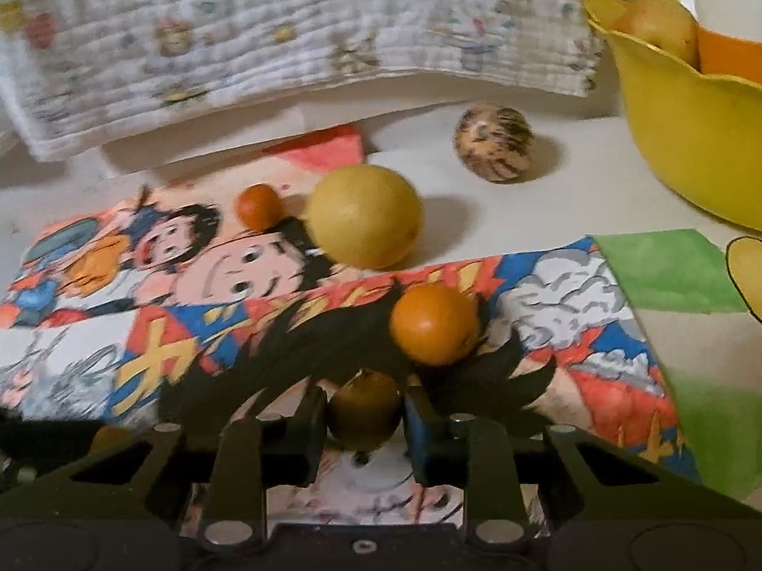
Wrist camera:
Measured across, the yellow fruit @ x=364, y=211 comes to 0.061 m.
